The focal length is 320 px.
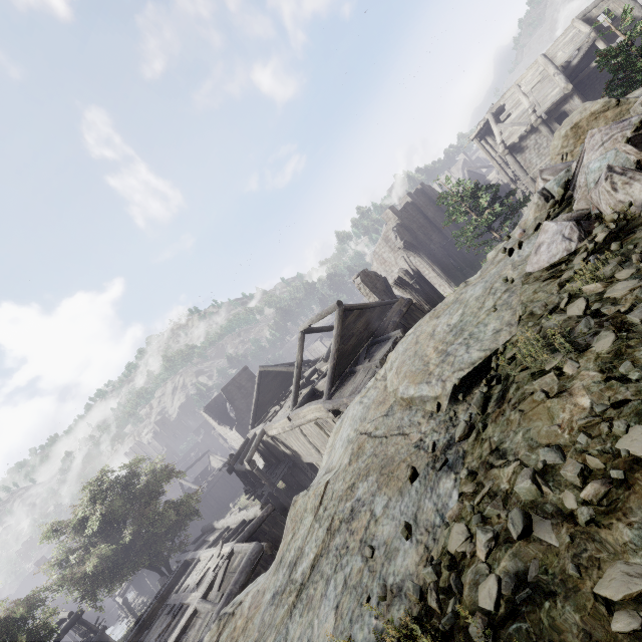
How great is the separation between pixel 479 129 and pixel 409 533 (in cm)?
3609

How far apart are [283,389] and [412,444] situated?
88.3ft

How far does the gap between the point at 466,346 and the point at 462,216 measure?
22.8 m

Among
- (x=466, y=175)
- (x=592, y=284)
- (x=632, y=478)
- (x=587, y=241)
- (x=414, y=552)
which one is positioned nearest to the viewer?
(x=632, y=478)

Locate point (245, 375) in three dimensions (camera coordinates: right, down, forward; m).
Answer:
(-8.75, 6.32, 37.09)

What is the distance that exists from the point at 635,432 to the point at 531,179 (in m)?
30.3

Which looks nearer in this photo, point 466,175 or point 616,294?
point 616,294

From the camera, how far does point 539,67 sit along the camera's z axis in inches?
966

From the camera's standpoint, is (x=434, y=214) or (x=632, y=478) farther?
(x=434, y=214)

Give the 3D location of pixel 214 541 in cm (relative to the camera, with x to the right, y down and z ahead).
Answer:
(-600, 1236, 1802)

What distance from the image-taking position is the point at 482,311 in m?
3.63

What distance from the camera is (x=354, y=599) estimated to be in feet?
6.72

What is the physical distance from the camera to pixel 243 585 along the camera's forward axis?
12.0m

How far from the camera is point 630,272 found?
7.07ft

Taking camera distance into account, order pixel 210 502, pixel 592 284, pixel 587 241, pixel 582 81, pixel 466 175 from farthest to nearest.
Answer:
pixel 466 175 > pixel 210 502 > pixel 582 81 > pixel 587 241 > pixel 592 284

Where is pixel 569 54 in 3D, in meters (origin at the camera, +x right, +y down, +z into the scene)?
(17.17, -18.42, 22.20)

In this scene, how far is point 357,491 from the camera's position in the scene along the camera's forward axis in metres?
2.90

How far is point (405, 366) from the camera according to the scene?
4.14 meters

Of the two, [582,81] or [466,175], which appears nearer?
[582,81]

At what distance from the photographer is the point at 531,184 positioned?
2512 cm

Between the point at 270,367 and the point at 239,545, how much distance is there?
1525 centimetres

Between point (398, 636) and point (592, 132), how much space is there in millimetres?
4863

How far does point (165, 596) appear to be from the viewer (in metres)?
17.3
